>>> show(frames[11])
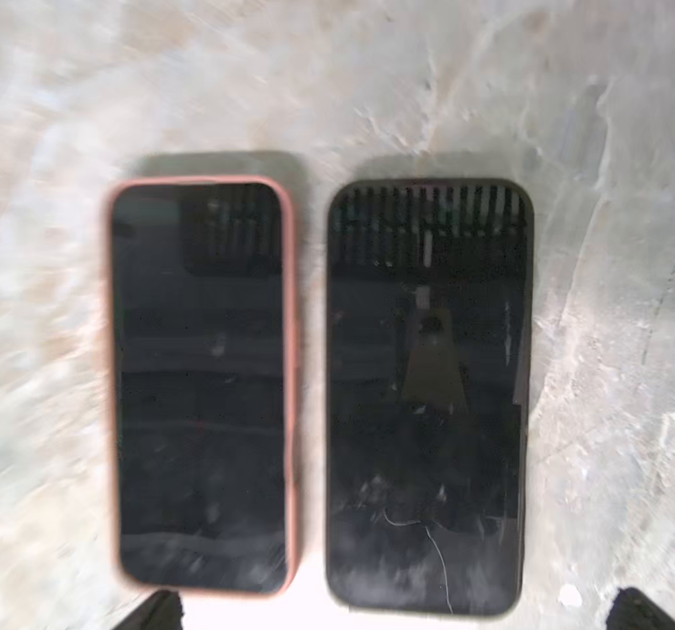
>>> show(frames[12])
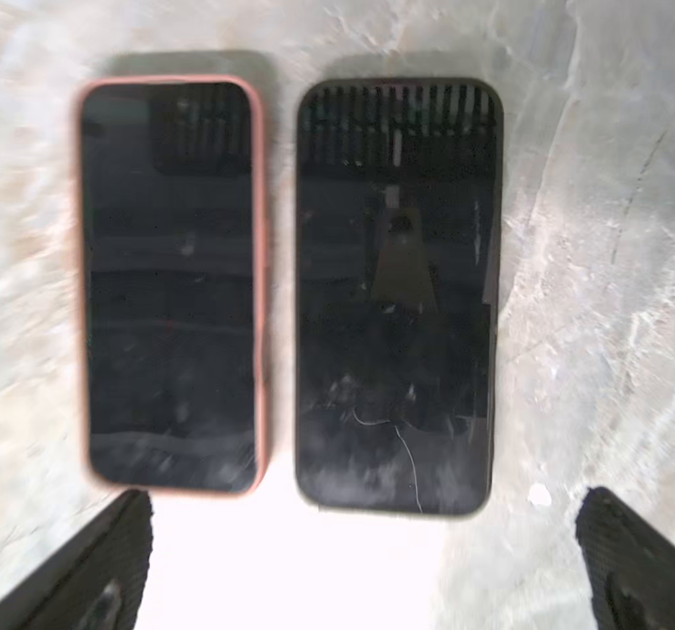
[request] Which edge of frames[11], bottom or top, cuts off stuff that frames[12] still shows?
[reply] Bottom.
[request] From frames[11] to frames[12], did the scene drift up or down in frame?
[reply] Up.
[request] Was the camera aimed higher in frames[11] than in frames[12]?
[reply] Yes.
